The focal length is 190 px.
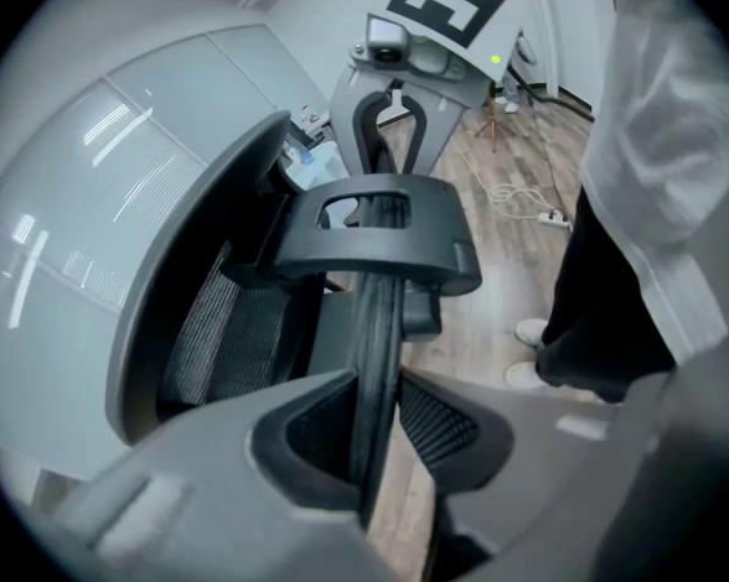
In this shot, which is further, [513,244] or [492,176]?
[492,176]

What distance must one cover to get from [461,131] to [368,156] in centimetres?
239.3

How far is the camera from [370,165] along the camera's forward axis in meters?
0.149

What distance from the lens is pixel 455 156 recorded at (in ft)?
4.661

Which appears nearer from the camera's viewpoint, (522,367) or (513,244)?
(522,367)

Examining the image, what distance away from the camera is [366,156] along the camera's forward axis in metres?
0.144

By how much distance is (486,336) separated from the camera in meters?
0.833

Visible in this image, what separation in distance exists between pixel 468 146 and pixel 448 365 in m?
1.953

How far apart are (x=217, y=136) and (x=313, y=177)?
3.802 ft

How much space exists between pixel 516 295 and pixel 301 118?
2.563m

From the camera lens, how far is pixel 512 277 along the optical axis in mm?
855

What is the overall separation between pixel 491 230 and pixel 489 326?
1.985 ft

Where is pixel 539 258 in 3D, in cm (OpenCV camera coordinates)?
(96.7, -17.0, 79.5)

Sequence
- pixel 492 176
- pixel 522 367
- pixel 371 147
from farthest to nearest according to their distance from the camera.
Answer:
pixel 492 176
pixel 522 367
pixel 371 147

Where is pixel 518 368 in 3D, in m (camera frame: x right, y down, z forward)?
(0.715, 0.370, 0.694)

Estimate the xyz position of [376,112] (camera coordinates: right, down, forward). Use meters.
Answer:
(0.011, -0.166, 0.131)

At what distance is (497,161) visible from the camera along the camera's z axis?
1.156 meters

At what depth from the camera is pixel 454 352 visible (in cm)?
89.0

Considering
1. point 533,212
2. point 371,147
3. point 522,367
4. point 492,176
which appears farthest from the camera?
point 492,176

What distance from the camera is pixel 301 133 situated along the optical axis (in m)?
1.562

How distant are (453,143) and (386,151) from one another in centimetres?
215.8

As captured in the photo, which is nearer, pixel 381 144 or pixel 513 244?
pixel 381 144

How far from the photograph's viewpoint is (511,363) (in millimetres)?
720
